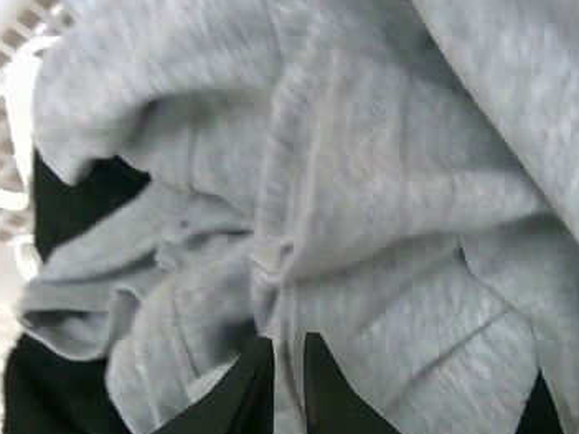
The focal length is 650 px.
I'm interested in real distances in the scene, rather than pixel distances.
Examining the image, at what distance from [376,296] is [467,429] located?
0.047m

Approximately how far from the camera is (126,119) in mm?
189

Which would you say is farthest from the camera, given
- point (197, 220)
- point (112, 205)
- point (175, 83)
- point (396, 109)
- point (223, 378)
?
point (112, 205)

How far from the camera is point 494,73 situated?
11.9cm

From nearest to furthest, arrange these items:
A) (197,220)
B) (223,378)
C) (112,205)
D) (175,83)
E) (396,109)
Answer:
1. (223,378)
2. (396,109)
3. (175,83)
4. (197,220)
5. (112,205)

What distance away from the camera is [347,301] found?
15.2cm

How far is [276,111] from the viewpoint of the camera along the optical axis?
0.160 m

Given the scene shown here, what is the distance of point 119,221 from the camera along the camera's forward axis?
23.2cm

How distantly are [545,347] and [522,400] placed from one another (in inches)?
0.74

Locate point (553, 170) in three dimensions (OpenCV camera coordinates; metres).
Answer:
(0.047, -0.008, 0.114)

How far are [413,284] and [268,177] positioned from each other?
0.147 ft

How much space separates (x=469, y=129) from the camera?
0.136m

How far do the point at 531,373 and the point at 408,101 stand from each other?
7.7 centimetres

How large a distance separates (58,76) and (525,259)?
5.72 inches

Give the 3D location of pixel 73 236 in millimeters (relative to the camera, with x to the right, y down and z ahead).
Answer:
(-84, 8, 256)

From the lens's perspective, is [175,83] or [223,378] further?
[175,83]

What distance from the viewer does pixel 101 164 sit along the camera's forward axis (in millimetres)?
244

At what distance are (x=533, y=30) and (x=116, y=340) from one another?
0.509 feet

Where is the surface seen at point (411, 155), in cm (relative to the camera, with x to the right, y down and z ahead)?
(2.4, -1.2, 13.0)

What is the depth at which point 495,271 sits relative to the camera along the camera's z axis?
0.154 meters

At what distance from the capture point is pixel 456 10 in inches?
4.83

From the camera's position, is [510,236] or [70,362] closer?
[510,236]

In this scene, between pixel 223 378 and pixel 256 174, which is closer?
pixel 223 378
